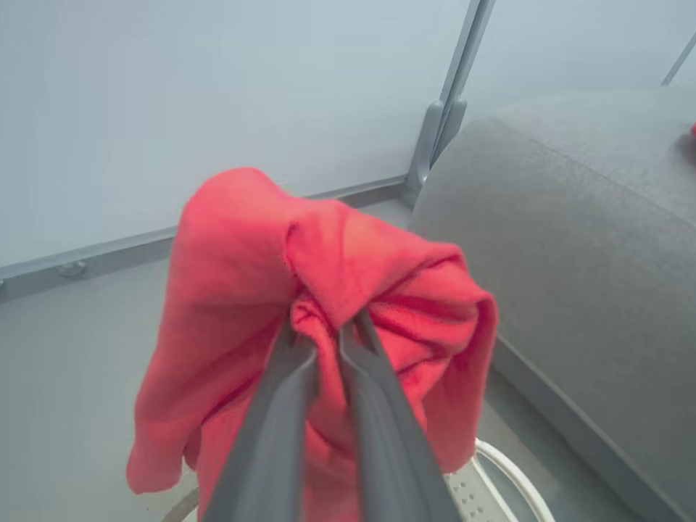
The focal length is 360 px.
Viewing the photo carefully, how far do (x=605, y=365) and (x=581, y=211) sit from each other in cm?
15.6

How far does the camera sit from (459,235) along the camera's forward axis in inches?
18.40

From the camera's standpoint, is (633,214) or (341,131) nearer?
(633,214)

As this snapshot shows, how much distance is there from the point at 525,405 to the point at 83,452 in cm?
59.8

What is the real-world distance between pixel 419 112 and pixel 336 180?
0.712 ft

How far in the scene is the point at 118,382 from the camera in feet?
1.489

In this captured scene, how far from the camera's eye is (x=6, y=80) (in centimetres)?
34.9

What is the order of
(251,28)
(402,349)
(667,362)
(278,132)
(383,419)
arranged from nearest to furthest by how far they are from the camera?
(383,419), (402,349), (667,362), (251,28), (278,132)

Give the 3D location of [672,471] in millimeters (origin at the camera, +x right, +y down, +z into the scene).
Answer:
(306, 198, 317)

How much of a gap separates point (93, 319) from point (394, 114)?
63.2cm

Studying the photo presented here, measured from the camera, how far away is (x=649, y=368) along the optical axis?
319 mm

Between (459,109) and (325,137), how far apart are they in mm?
335

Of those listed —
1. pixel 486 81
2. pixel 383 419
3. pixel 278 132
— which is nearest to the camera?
pixel 383 419

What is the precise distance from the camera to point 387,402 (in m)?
0.063

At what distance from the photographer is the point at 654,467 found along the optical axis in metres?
0.331

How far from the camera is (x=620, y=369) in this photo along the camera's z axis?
13.39 inches

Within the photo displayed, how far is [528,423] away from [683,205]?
0.349 m

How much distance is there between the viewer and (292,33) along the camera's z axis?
1.624 ft

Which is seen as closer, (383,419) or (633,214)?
(383,419)

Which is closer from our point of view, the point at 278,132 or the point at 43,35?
the point at 43,35

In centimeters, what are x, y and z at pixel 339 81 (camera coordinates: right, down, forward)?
(-1.3, -29.1, 58.4)

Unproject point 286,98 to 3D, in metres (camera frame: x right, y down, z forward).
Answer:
(-0.094, -0.251, 0.551)

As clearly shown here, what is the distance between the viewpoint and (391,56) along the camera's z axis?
61.0cm
